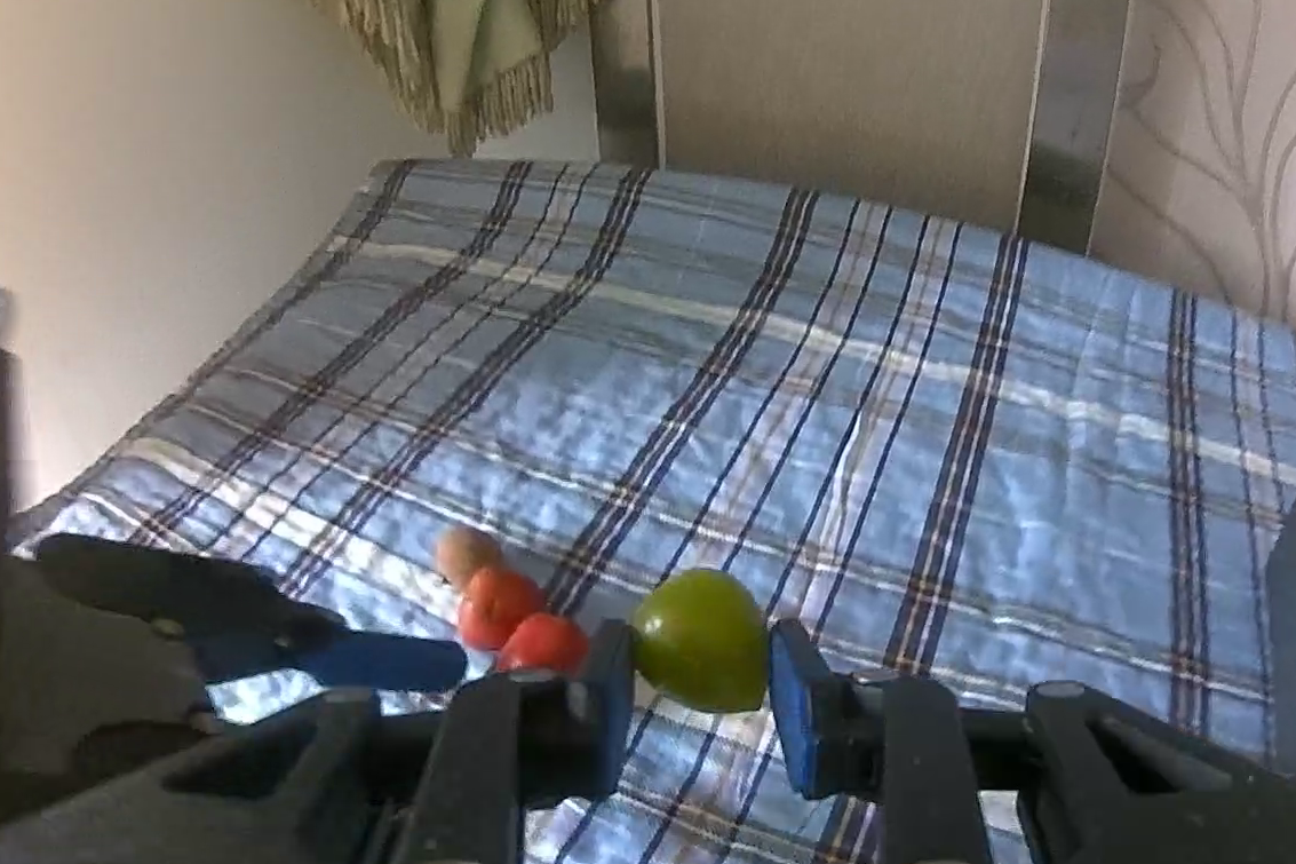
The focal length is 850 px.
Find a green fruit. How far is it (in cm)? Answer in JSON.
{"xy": [704, 649], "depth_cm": 12.8}
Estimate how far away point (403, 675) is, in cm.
24.2
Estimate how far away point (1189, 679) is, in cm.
26.1
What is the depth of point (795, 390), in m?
0.399
